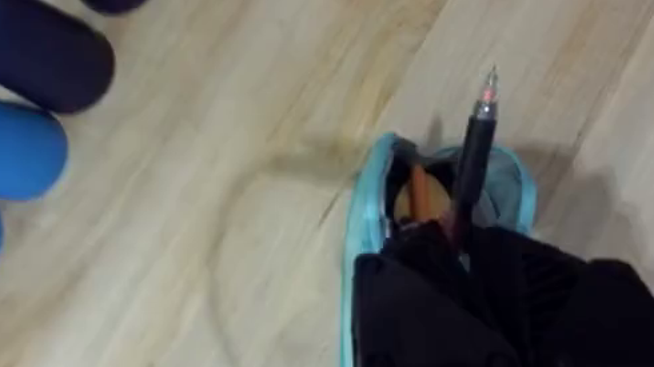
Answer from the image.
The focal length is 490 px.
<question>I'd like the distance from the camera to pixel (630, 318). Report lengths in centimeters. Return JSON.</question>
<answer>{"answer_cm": 12.5}</answer>
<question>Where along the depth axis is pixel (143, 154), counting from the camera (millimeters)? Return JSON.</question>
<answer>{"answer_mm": 377}</answer>
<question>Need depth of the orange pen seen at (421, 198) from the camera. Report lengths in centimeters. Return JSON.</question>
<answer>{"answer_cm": 30.5}</answer>
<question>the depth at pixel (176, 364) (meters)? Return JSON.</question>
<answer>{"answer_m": 0.355}</answer>
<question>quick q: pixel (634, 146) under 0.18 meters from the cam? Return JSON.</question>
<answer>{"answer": false}</answer>
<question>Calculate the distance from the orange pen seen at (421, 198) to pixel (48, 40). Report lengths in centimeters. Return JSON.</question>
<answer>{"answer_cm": 26.1}</answer>
